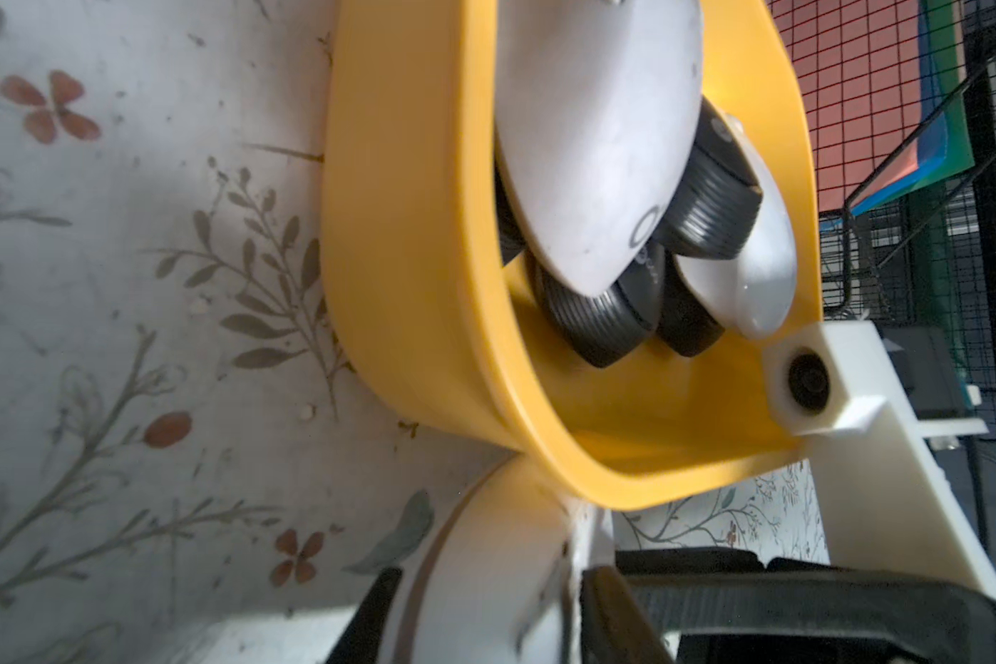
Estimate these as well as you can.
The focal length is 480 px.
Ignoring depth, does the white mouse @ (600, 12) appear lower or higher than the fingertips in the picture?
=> Higher
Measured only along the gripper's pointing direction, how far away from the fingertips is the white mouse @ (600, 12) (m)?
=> 0.040 m
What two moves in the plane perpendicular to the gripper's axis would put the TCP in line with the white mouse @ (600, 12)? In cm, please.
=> Right 2.0 cm and up 9.5 cm
